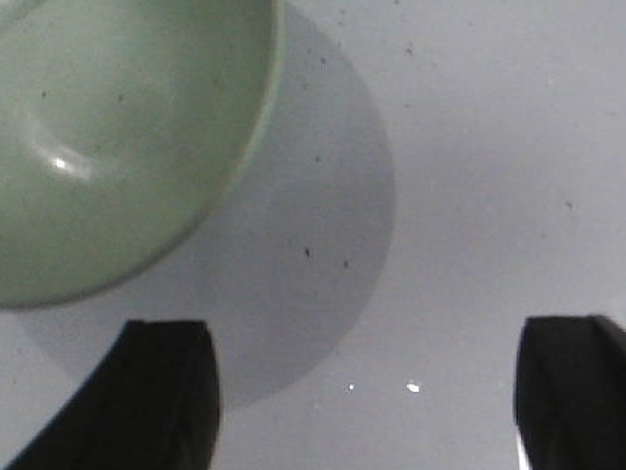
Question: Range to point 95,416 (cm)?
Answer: 9 cm.

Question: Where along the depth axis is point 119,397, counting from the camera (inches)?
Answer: 4 in.

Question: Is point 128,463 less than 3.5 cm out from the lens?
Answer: No.

